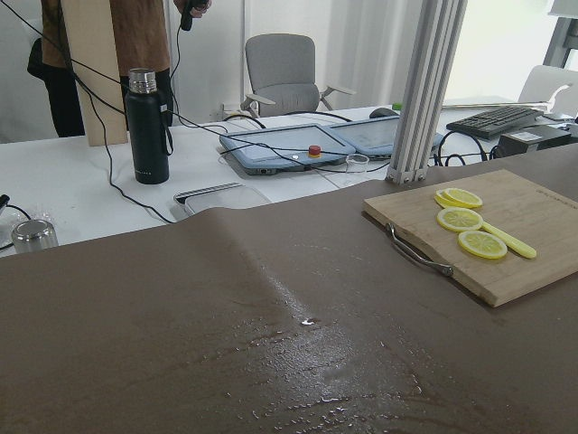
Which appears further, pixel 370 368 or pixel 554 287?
pixel 554 287

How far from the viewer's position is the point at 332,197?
2.166 ft

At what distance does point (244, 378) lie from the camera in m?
0.36

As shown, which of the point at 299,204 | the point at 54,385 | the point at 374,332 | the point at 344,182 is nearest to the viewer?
the point at 54,385

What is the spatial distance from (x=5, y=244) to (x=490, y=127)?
1.31m

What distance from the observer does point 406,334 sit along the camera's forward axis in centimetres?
42.0

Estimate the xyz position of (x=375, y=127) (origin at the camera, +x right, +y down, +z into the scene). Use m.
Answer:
(0.249, -0.266, 1.220)

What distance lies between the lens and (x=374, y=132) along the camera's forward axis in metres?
1.18

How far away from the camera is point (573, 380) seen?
1.255 ft

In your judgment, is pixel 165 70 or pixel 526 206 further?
pixel 165 70

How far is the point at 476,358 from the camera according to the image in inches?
15.67

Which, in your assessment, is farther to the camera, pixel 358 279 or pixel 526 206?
pixel 526 206

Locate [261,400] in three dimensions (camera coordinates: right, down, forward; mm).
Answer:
(-23, 148, 345)

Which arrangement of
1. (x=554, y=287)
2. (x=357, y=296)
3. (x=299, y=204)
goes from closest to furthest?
(x=357, y=296)
(x=554, y=287)
(x=299, y=204)

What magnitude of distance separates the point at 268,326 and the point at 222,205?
1.243 feet

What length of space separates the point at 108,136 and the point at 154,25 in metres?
0.47

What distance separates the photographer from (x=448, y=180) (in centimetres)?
72.8

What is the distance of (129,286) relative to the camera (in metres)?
0.45

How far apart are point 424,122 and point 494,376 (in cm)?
40.7

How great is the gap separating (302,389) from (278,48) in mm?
2025

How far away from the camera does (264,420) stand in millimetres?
329

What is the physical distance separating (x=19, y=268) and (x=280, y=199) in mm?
499

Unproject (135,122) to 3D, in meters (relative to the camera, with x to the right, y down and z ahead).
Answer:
(-0.301, -0.190, 0.824)
